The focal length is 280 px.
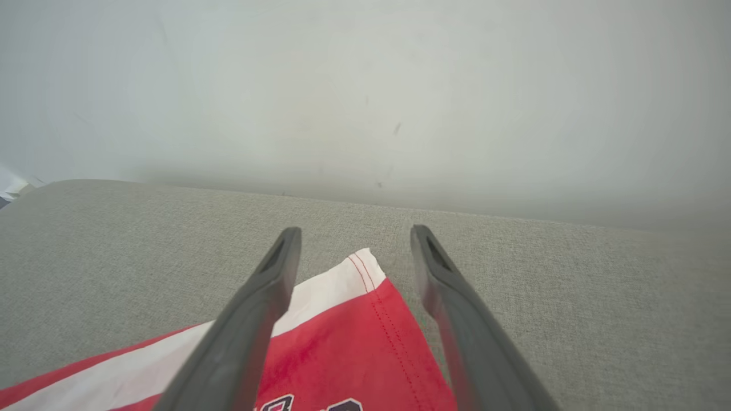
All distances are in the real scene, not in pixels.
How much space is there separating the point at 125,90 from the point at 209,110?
0.471 feet

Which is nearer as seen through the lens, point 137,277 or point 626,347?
point 626,347

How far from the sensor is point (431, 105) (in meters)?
0.30

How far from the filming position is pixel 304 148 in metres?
0.40

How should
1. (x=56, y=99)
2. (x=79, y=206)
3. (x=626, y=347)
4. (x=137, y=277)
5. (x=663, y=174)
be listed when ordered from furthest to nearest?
(x=56, y=99), (x=79, y=206), (x=663, y=174), (x=137, y=277), (x=626, y=347)

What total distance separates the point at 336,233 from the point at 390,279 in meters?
0.06

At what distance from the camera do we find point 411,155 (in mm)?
358

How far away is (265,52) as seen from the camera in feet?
1.01

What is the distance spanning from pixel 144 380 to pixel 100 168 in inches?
25.80

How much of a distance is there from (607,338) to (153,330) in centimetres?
27.4

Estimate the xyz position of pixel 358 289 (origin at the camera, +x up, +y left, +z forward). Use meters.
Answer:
(-0.038, 0.004, 0.170)

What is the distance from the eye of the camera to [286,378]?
0.466ft

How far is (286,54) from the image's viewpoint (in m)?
0.30

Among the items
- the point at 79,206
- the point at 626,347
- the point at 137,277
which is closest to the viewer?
the point at 626,347

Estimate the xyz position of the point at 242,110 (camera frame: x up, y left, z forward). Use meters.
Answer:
(0.159, 0.166, 0.376)

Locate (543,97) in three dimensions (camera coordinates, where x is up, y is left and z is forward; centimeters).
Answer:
(12.7, -17.5, 26.7)

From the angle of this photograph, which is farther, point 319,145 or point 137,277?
point 319,145

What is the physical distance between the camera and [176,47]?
331 mm

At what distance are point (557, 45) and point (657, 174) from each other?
0.19 meters

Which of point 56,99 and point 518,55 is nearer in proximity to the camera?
point 518,55

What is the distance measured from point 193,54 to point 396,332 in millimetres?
395

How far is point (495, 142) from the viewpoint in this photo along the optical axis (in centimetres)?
31.4

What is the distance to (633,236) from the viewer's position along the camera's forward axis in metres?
0.18
